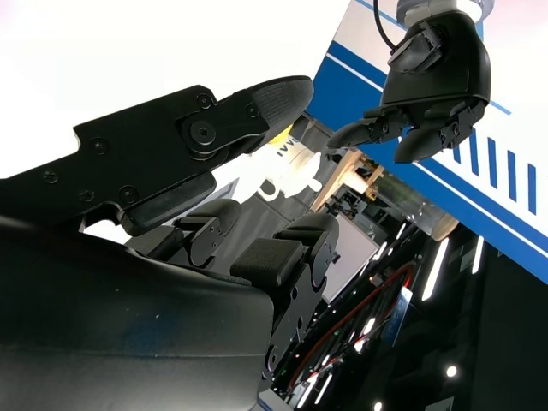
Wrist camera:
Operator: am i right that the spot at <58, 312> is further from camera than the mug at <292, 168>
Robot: nope
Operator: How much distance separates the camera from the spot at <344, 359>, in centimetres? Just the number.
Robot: 498.2
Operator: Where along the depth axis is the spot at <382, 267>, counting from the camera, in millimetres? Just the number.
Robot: 6055
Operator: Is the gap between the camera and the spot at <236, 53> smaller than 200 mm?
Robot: nope
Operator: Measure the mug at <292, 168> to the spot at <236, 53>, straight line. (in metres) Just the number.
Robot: 0.189
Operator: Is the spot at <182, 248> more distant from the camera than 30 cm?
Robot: nope
